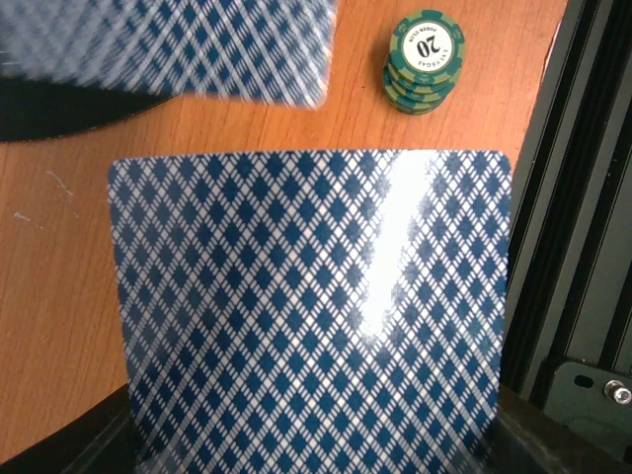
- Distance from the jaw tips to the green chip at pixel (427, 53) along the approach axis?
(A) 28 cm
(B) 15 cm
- B
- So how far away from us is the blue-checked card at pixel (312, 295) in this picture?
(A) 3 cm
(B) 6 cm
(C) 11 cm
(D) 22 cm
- B
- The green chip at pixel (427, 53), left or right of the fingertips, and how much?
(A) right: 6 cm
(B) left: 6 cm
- A
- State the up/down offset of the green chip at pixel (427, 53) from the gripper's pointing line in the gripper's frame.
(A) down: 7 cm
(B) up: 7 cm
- B
